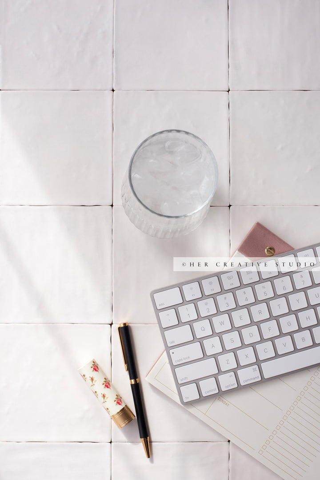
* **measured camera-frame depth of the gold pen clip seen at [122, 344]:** 530 mm.
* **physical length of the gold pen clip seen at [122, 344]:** 46 mm.
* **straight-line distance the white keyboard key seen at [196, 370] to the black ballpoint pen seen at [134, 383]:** 60 mm.
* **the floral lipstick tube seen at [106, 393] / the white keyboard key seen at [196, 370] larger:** The floral lipstick tube.
